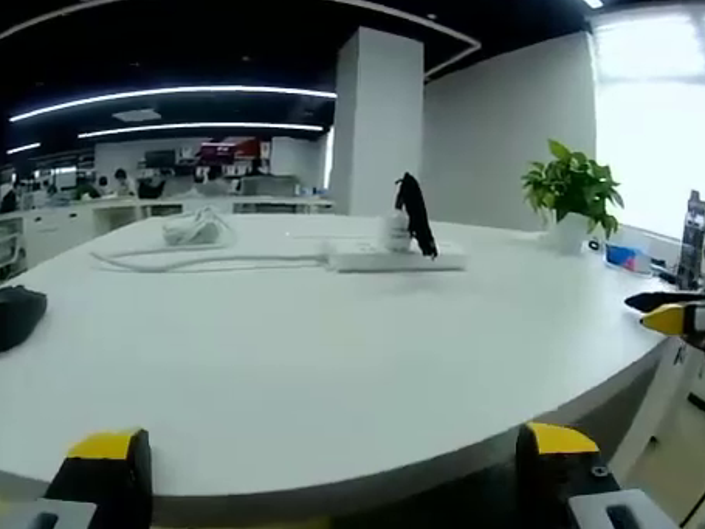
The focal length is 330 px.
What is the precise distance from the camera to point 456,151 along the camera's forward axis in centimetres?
356.4

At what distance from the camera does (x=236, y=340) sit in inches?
8.02

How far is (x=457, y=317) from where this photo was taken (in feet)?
0.908

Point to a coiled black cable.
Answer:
(416, 208)

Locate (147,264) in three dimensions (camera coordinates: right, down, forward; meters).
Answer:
(-0.268, -0.002, 0.372)

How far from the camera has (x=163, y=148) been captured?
15.915 ft

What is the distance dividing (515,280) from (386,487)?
1.303 ft

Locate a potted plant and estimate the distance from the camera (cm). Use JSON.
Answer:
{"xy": [574, 185], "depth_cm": 85.0}

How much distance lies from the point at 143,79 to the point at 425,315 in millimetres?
5210

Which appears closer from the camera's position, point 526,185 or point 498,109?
point 526,185

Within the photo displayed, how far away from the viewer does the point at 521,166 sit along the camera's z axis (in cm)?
268.7

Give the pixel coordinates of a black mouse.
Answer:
[8, 317]

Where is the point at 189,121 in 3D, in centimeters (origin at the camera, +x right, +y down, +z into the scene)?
(-273.6, -249.9, 477.3)

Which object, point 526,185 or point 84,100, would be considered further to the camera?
point 84,100

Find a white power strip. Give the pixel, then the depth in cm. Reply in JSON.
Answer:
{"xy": [375, 258], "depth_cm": 40.9}

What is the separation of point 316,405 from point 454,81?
4.255m

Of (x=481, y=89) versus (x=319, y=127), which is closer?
(x=481, y=89)

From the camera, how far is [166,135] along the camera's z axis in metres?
4.818

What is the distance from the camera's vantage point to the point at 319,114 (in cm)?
533.0

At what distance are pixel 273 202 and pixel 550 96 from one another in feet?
8.803

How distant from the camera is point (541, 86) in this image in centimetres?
230.7

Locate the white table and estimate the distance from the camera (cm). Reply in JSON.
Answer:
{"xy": [279, 356], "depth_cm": 18.9}
